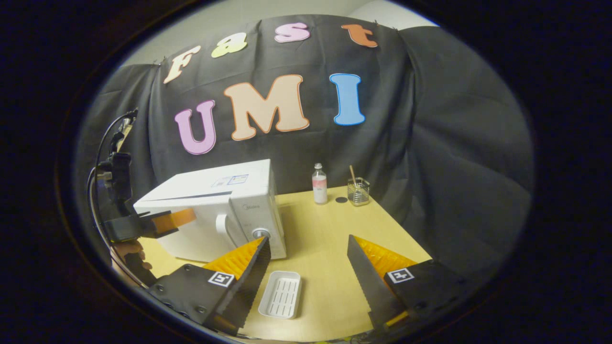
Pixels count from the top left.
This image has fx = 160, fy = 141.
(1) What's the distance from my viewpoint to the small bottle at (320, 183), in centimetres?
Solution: Depth: 62.1 cm.
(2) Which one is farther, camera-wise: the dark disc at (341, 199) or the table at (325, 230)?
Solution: The dark disc, I'd say.
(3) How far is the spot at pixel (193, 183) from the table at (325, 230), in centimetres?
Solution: I get 45.4 cm.
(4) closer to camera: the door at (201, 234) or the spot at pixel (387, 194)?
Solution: The door at (201, 234) is in front.
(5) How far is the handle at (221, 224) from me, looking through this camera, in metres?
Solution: About 0.258 m from the camera.
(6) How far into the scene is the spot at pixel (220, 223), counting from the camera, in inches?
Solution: Estimated at 10.2 in.
